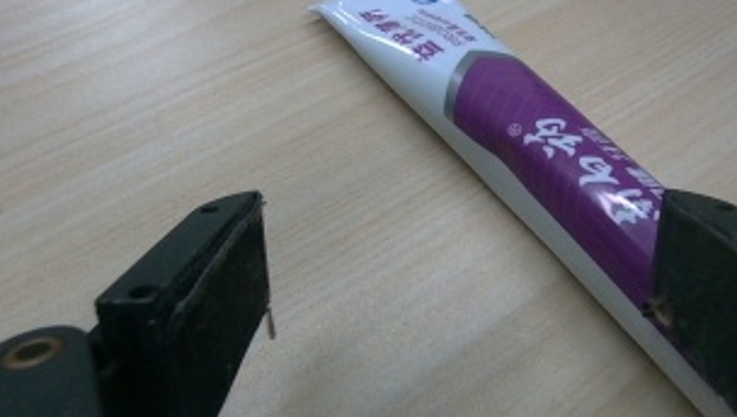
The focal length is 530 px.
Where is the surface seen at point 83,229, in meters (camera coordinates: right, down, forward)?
(-0.075, 0.005, 0.147)

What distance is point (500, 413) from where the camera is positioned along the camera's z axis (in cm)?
11.7

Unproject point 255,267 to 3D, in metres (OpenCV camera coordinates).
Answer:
(-0.019, 0.010, 0.094)

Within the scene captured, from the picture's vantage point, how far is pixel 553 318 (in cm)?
12.7

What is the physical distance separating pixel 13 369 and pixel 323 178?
9.7 centimetres

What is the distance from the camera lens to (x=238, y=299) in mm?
86

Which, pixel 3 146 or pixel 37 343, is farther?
pixel 3 146

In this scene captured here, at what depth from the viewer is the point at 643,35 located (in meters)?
0.17

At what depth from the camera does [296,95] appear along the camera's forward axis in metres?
0.17

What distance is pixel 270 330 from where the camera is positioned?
0.421 ft

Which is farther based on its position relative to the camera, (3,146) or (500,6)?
(500,6)

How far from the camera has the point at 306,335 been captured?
0.422ft

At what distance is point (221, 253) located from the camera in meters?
0.08

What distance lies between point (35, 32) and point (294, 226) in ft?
0.41

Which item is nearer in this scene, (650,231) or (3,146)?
(650,231)

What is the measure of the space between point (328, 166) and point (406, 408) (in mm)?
69

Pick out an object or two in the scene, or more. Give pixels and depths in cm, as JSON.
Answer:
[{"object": "toothpaste tube", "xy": [512, 134], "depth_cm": 12.8}]

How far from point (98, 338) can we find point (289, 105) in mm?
109
